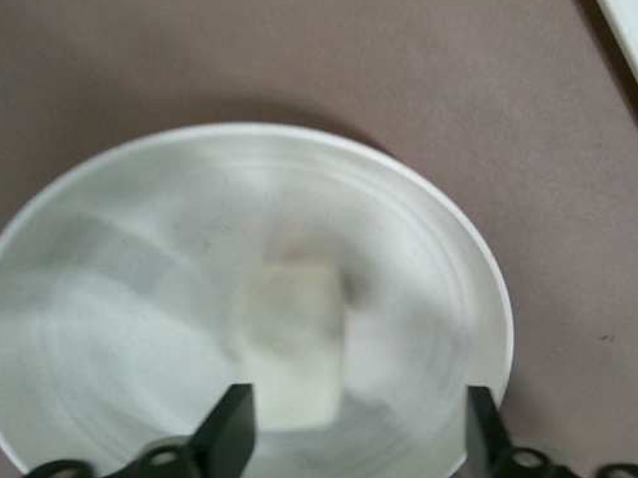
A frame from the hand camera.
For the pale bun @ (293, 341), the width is 4.4 centimetres.
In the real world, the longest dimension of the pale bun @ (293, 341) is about 7.0 centimetres.
